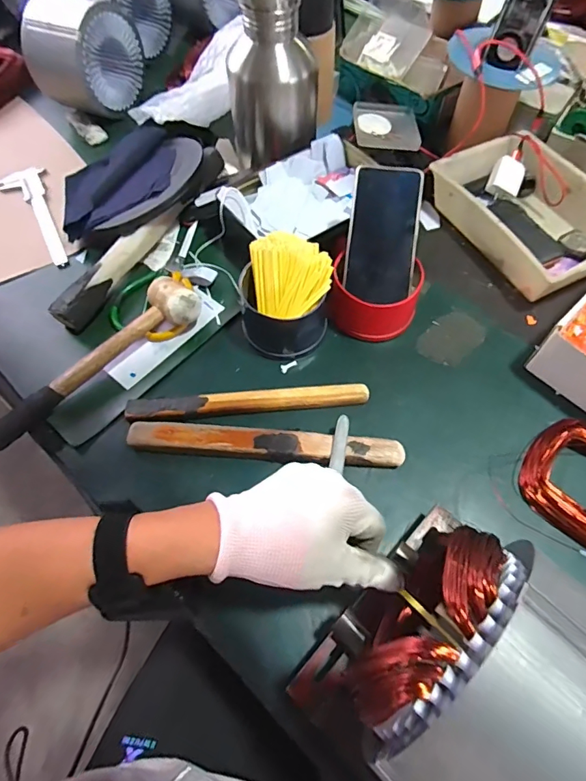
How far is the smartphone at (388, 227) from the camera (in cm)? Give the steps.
Edges: (391, 167), (374, 304)
True size across the line of sight ≈ 15.7 cm
Size in pixels = √((391 − 374)² + (304 − 167)²) = 138 px
Focal length ≈ 450 px
Distance from the camera = focal length × true size / size in pixels = 450 × 15.7 / 138 = 51.2 cm
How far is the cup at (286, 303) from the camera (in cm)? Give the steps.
Edges: (285, 232), (285, 360)
True size across the line of sight ≈ 14.6 cm
Size in pixels = 360 − 232 = 128 px
Distance from the camera = focal length × true size / size in pixels = 450 × 14.6 / 128 = 51.3 cm
